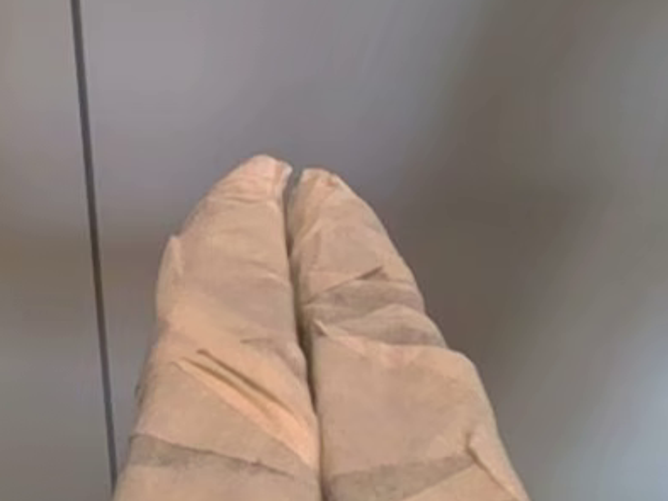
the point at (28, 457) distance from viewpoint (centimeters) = 75.2
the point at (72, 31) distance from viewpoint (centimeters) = 52.3
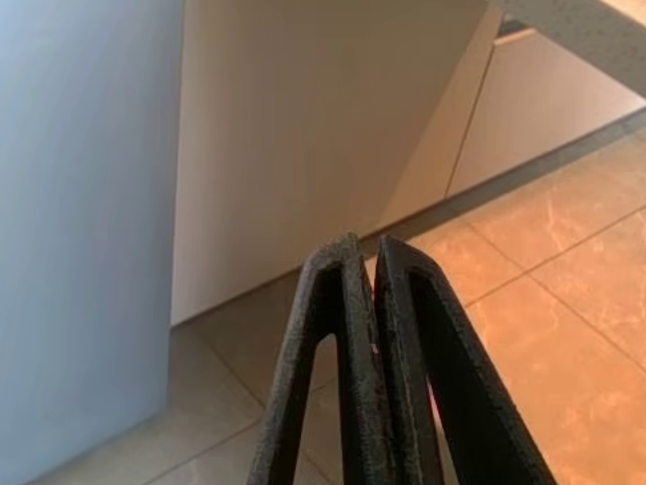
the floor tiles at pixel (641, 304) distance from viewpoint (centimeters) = 157.0
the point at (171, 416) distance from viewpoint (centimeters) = 124.6
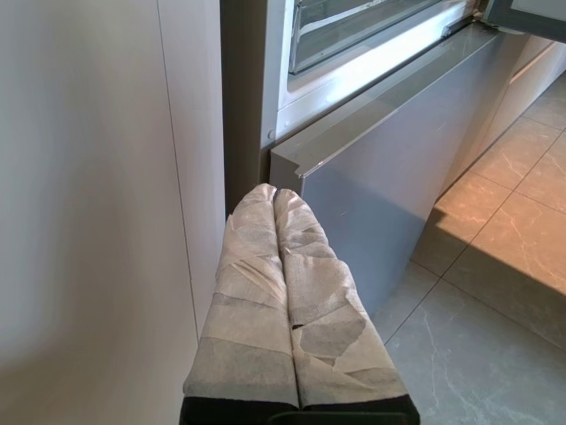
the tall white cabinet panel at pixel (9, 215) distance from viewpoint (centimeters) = 30.1
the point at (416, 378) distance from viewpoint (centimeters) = 115.7
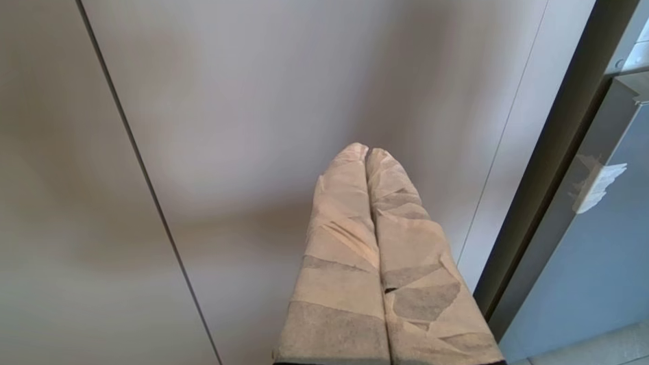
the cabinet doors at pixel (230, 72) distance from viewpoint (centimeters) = 42.5
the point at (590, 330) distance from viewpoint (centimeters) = 105.7
